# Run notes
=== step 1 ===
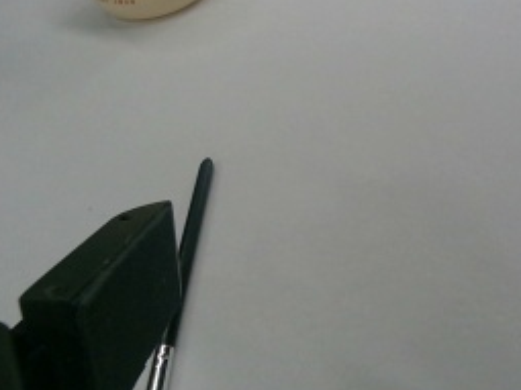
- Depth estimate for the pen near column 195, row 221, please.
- The camera is 8.6 in from the pen near column 195, row 221.
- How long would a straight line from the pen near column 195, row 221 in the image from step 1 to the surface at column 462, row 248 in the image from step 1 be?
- 4.9 in
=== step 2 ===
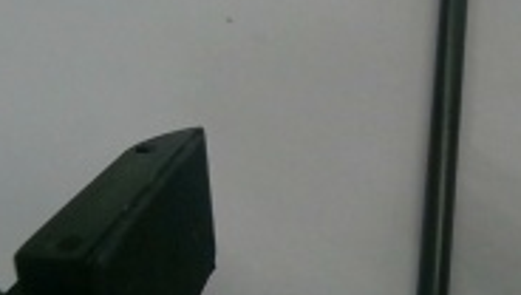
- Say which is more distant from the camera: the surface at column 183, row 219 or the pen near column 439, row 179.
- It would be the pen near column 439, row 179.
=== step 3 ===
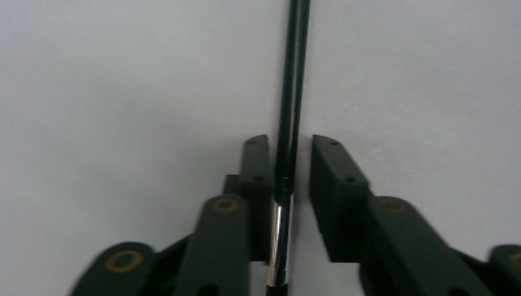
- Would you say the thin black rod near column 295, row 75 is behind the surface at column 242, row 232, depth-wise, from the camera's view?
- Yep
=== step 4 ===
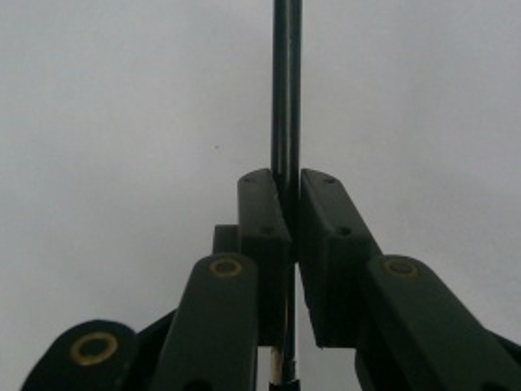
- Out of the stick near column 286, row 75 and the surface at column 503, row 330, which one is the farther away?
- The surface at column 503, row 330 is deeper.
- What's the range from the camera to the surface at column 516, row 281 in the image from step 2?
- Somewhere near 5.5 in.
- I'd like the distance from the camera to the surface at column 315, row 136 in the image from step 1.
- Its depth is about 9.6 in.
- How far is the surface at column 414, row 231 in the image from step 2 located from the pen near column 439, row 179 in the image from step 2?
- Just about 0.6 in.
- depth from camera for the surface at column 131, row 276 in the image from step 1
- It's about 3.1 in away.
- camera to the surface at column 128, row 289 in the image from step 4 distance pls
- The camera is 6.9 in from the surface at column 128, row 289 in the image from step 4.
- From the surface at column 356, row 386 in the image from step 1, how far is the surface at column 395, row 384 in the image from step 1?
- Around 0.5 in, point to point.
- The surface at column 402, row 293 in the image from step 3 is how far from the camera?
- Roughly 2.0 in from the viewpoint.
